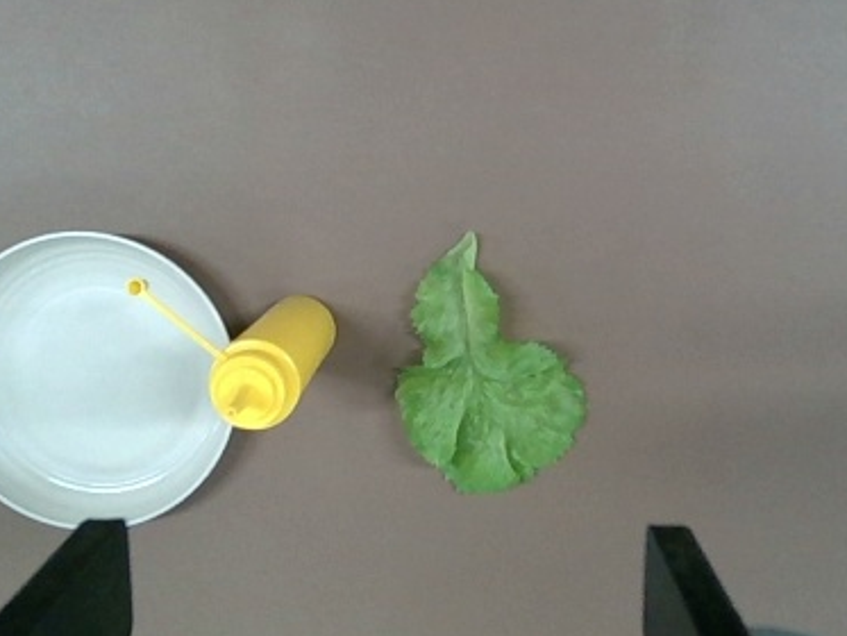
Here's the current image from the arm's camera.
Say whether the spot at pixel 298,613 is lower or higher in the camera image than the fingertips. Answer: lower
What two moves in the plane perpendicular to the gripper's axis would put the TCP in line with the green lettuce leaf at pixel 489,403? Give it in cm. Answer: 3.9 centimeters right / 10.4 centimeters down
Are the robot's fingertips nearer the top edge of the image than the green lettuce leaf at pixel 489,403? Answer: no
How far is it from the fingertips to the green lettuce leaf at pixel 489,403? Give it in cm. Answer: 41.8 centimeters
